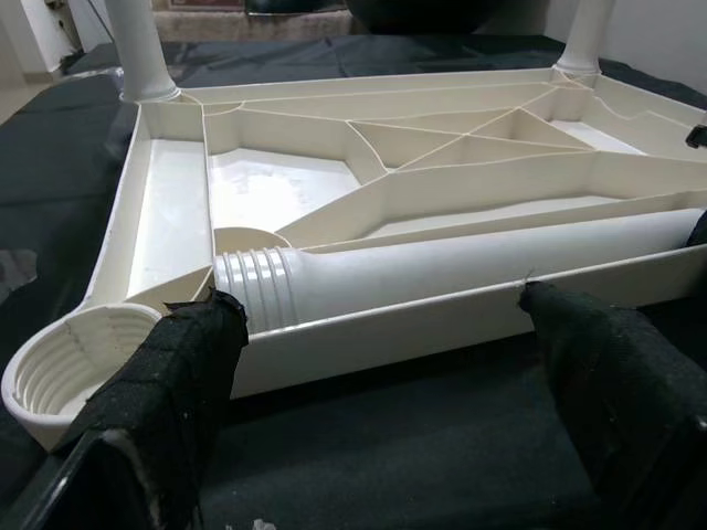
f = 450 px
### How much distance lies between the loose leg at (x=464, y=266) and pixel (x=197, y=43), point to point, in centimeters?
78.2 cm

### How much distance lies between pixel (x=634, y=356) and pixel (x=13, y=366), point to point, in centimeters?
16.7 cm

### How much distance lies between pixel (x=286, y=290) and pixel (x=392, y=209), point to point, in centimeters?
13.3 cm

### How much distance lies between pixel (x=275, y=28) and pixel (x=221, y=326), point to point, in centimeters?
113.3 cm

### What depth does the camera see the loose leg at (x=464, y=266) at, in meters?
0.179 m

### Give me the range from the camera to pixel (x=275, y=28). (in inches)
41.3 in

